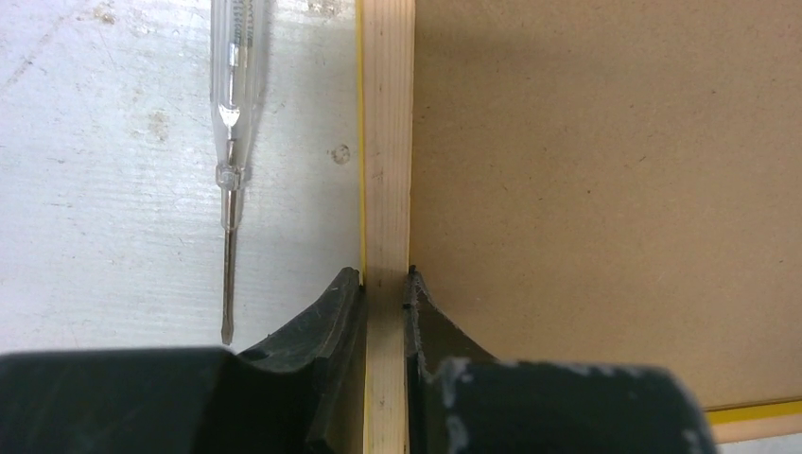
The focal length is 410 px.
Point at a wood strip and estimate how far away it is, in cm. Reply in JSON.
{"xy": [391, 111], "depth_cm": 12.3}
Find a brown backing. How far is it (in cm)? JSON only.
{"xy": [608, 131], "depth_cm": 14.6}
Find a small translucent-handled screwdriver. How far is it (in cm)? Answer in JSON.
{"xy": [232, 118], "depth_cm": 13.1}
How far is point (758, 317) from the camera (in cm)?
18.9
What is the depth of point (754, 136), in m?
0.15
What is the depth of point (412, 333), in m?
0.09
